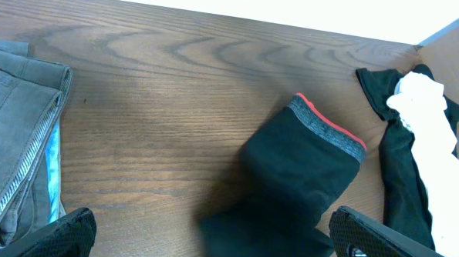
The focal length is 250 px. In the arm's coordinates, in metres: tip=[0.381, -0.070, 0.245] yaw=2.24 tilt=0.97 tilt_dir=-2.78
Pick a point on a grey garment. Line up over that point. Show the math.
Grey garment: pixel (17, 85)
Spot straight below the gripper: (129, 240)
Gap right in the image ≈ -0.140 m
Gap up in the image ≈ 0.137 m
Image right, in the arm's axes = (cos(yaw), sin(yaw)) = (cos(2.24), sin(2.24)) = (-0.620, 0.784)
Image up, in the arm's axes = (-sin(yaw), cos(yaw)) = (-0.784, -0.620)
Move = gap right × image right + gap up × image up = -0.140 × (-0.620, 0.784) + 0.137 × (-0.784, -0.620) = (-0.021, -0.195) m
Goal = tip + move = (0.381, -0.070) + (-0.021, -0.195) = (0.360, -0.265) m
Distance to move = √((-0.021)² + (-0.195)²) = 0.196 m
Lined up before the move (within 0.02 m)? 0.196 ≥ 0.02, so no
